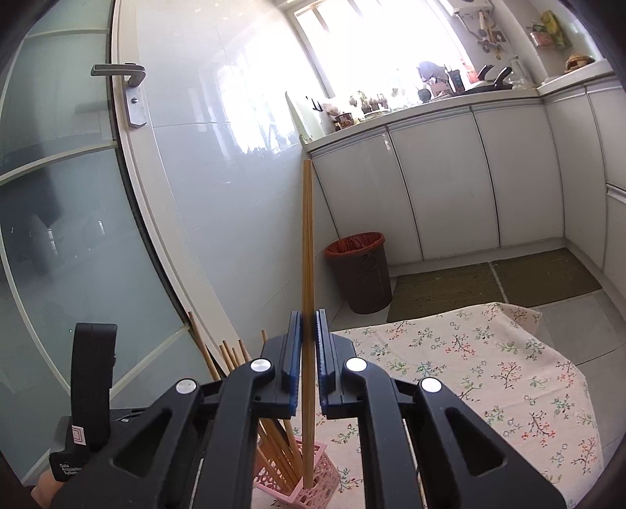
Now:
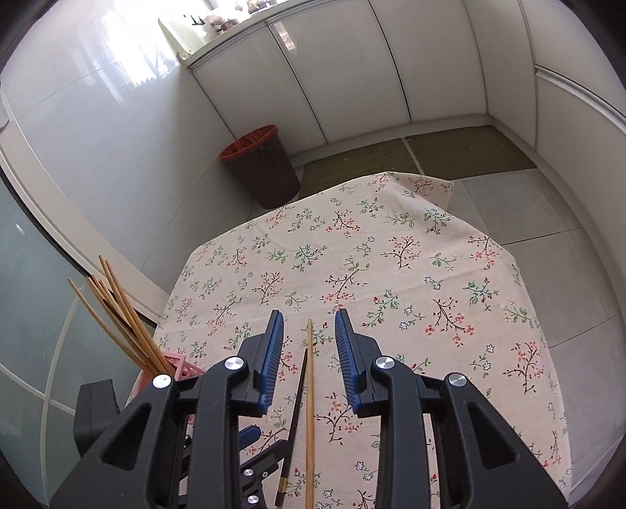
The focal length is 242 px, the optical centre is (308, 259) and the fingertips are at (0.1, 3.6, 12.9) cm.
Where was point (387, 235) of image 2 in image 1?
[497, 360]
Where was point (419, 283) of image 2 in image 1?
[519, 400]
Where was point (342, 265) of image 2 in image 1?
[459, 383]
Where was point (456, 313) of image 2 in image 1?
[544, 422]
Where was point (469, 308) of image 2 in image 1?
[553, 418]
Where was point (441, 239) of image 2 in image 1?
[537, 365]
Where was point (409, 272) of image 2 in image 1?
[512, 391]
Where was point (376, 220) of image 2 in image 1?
[487, 346]
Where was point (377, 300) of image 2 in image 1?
[487, 414]
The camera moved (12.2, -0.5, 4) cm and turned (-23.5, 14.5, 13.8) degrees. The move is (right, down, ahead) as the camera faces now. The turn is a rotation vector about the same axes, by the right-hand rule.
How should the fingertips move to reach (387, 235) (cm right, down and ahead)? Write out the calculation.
Match in image 1: (497, 360)
Lens distortion: too large to triangulate
Estimated depth ~ 32.8 cm
Right of the camera ~ 11.2 cm
Down from the camera ~ -3.4 cm
Offset = (right, down, depth) - fingertips = (11.2, -3.4, 32.8) - (0.1, 3.6, 12.9) = (11.1, -7.0, 19.9) cm
Between the fingers? no
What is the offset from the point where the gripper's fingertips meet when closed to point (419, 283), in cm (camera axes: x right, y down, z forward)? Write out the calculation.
Match in image 1: (519, 400)
Lens distortion: too large to triangulate
Estimated depth ~ 26.4 cm
Right of the camera ~ 13.1 cm
Down from the camera ~ 2.9 cm
Offset = (right, down, depth) - fingertips = (13.1, 2.9, 26.4) - (0.1, 3.6, 12.9) = (13.0, -0.7, 13.5) cm
Between the fingers? no
